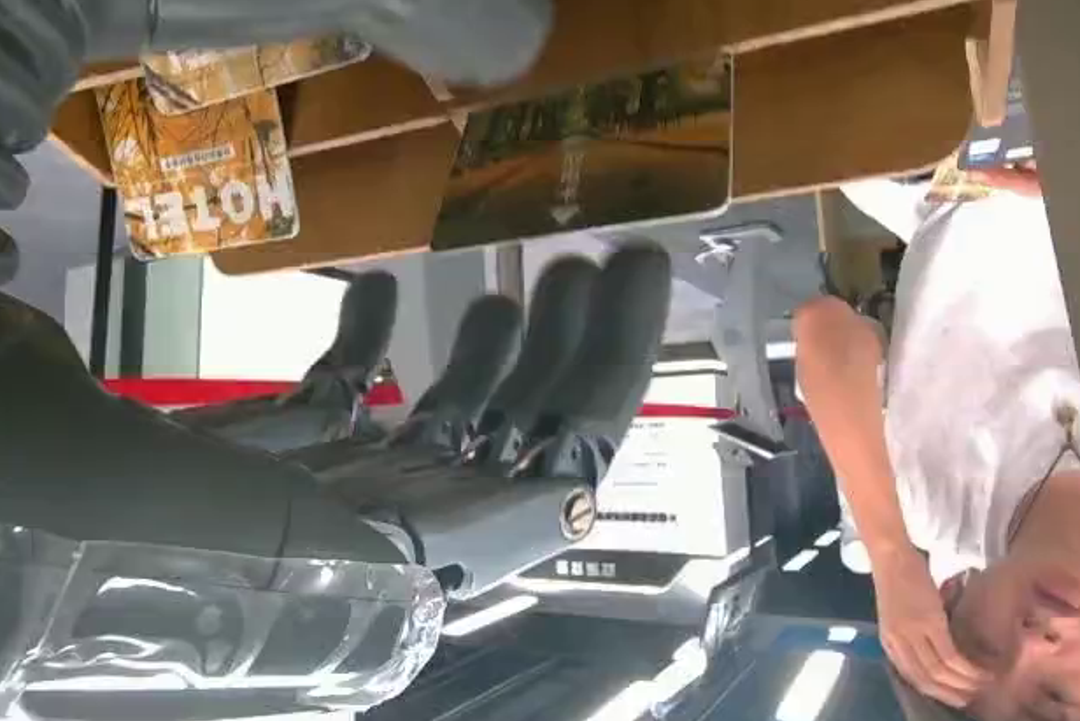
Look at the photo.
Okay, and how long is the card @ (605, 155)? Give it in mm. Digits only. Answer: 55
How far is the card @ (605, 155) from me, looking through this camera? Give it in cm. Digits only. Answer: 14.1
